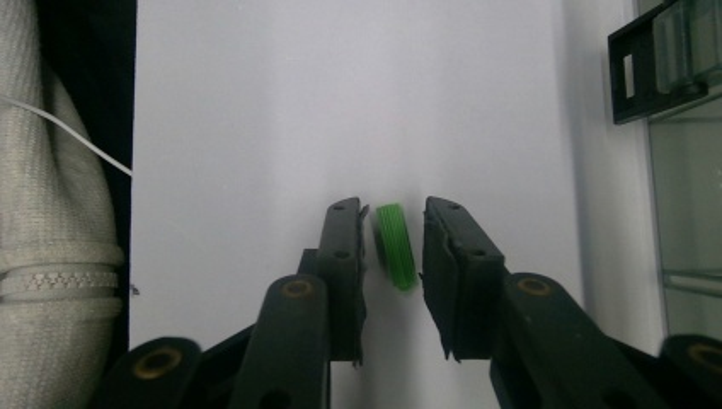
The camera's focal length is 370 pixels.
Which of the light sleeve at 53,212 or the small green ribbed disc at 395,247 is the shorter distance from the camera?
the small green ribbed disc
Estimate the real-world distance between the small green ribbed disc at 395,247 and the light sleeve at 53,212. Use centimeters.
13.1 centimeters
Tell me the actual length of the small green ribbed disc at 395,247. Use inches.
1.0 inches
